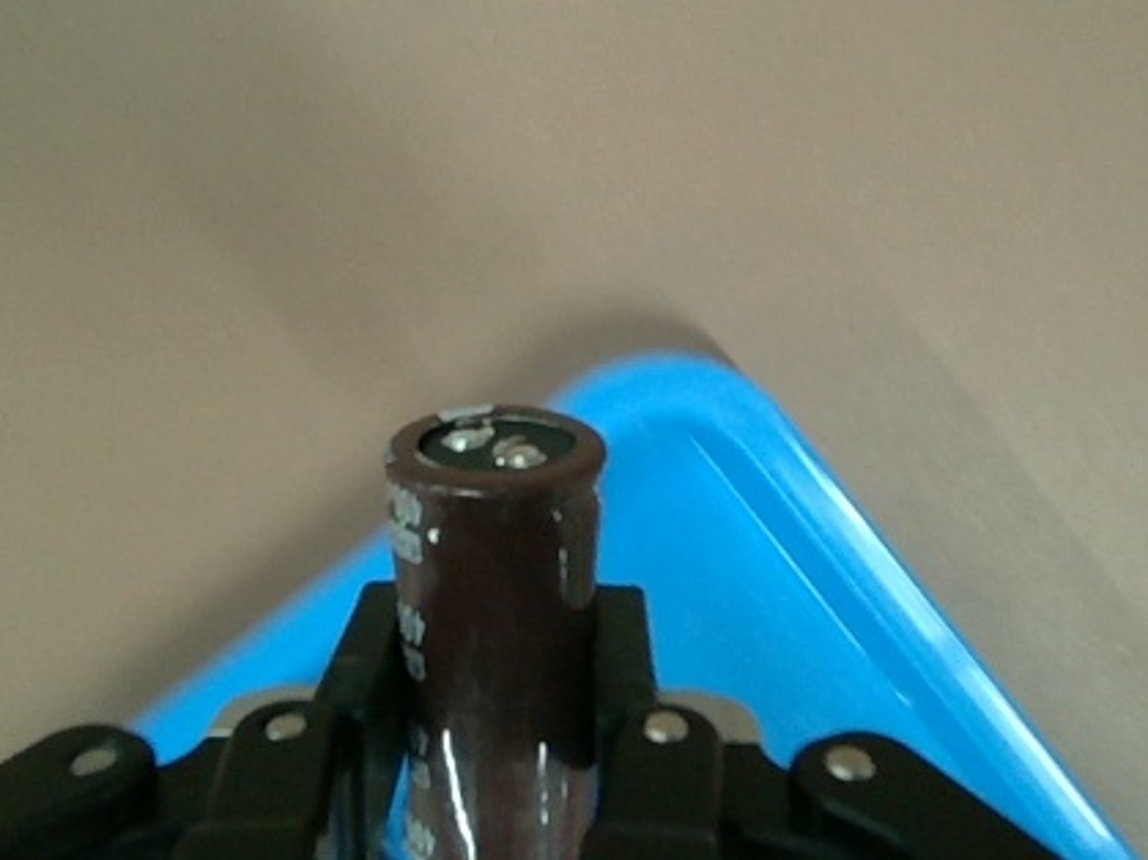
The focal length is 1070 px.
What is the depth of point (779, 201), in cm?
29.3
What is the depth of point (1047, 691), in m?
0.30
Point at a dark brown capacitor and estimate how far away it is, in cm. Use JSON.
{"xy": [497, 549], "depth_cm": 13.2}
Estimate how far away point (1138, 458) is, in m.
0.29
